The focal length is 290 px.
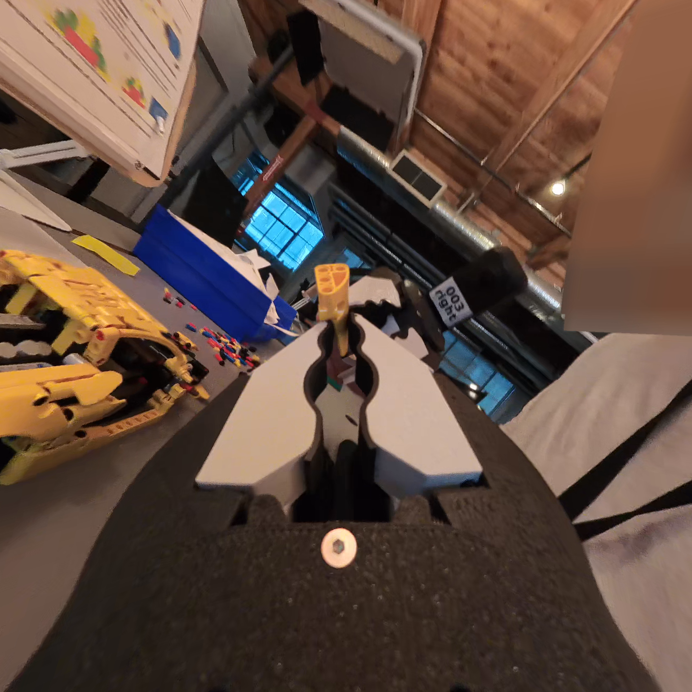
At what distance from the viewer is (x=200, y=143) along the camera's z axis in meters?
4.519

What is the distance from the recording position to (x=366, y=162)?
3.567 meters

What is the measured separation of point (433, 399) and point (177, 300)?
0.518 m

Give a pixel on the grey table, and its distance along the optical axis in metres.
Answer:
[45, 543], 0.120 metres

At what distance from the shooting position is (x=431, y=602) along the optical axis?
4.4cm

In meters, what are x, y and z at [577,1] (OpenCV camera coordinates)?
(1.504, -2.237, 1.888)

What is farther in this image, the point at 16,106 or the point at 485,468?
the point at 16,106

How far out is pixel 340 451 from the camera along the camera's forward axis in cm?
40.9

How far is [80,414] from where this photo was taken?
0.441 ft

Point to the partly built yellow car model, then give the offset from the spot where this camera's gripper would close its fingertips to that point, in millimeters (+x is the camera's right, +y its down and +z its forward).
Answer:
[74,359], offset (-138, 21, -5)

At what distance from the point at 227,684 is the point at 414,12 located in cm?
349.2

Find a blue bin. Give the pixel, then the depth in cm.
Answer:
(202, 269), 52.7 cm

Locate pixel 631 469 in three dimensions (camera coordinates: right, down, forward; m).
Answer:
(0.200, 0.086, 0.203)

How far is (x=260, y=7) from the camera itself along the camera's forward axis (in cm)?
357.7

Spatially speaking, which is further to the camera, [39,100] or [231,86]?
[231,86]

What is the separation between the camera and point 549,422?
0.285 meters

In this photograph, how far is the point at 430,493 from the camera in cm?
6.3

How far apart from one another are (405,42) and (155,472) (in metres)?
0.836

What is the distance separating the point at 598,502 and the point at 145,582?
10.78 inches

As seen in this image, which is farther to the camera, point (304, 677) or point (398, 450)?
point (398, 450)
